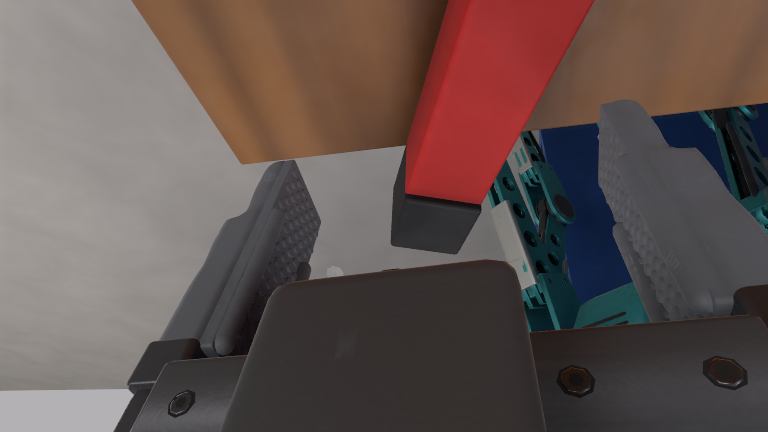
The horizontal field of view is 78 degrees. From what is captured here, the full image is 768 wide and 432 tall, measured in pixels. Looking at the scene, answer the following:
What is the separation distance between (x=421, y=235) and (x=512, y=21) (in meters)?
0.11

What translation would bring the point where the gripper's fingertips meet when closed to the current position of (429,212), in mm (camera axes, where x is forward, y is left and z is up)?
(62, -1, -14)

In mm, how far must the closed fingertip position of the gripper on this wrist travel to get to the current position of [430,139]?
34

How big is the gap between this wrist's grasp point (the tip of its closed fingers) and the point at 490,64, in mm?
38

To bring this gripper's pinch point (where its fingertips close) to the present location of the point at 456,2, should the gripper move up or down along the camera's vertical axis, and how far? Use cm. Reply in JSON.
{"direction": "up", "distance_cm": 5.7}

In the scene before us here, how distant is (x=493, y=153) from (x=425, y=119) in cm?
3.1

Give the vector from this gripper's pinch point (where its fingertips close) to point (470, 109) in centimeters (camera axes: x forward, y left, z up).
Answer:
(1.7, -1.2, 2.4)

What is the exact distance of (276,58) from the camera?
20.3cm

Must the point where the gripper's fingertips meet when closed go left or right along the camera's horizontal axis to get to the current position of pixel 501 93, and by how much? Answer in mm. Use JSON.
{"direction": "right", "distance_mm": 22}

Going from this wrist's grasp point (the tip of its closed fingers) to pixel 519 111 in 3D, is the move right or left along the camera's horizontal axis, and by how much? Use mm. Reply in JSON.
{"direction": "right", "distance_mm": 30}

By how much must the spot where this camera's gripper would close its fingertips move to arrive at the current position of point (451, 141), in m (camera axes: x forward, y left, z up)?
(0.031, -0.007, 0.014)

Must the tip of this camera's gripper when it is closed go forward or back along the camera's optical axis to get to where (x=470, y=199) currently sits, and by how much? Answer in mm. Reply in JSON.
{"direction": "forward", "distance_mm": 59}

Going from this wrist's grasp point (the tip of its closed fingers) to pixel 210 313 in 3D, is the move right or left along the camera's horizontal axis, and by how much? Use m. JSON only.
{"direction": "left", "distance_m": 0.059}

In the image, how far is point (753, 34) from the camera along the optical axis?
0.18 metres

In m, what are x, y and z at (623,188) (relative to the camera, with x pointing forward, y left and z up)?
(0.123, -0.062, 0.007)

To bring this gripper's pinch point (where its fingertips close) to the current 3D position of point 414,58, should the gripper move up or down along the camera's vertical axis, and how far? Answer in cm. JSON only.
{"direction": "up", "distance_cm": 5.1}

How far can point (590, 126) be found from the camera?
4.169 feet

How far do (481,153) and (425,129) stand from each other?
2.5cm

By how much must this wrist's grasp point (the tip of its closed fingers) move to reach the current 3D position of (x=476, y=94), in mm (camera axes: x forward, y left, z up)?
(12, -13, 28)

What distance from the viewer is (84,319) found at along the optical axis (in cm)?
274.0
